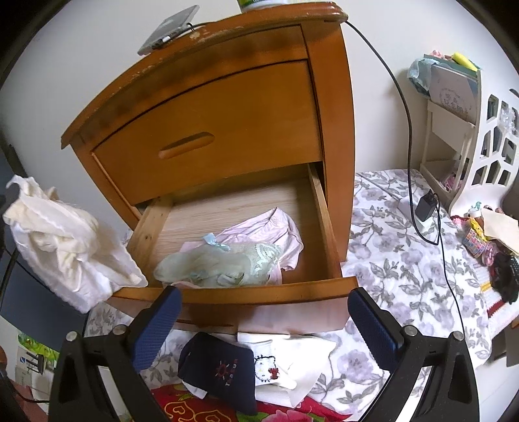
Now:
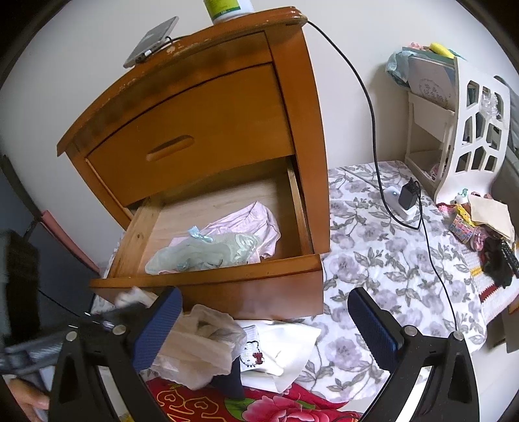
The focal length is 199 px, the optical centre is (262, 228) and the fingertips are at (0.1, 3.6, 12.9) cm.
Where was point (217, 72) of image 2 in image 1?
[245, 65]
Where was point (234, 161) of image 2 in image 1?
[257, 164]
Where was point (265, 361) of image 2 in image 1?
[280, 376]
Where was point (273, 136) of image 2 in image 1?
[301, 139]
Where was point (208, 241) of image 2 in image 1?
[225, 249]
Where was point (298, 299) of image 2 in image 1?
[324, 318]
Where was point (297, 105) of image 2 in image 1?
[331, 108]
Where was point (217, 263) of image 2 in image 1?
[237, 277]
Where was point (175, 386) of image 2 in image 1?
[183, 398]
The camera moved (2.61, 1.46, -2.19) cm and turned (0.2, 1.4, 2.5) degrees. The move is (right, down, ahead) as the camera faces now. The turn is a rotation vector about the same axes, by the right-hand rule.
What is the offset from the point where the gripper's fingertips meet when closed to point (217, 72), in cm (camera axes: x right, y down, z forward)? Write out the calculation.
Same point in image 1: (245, 65)
Lens distortion: too large to triangulate
Depth ≈ 19.5 cm
Right of the camera ≈ -5.9 cm
Down from the camera ≈ -20.3 cm
Offset = (right, down, depth) - fingertips = (-5.9, -20.3, 19.5) - (0.1, 3.6, 12.9) = (-6.0, -23.9, 6.6) cm
If I closed now, would that point be between the fingertips? no
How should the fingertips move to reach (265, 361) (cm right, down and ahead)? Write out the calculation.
Same point in image 1: (280, 376)
Lens distortion: too large to triangulate
Depth ≈ 26.3 cm
Right of the camera ≈ 0.3 cm
Down from the camera ≈ 20.8 cm
Offset = (right, down, depth) - fingertips = (0.3, 20.8, 26.3) - (0.1, 3.6, 12.9) = (0.2, 17.2, 13.4) cm
If I closed now, would that point be between the fingertips? no
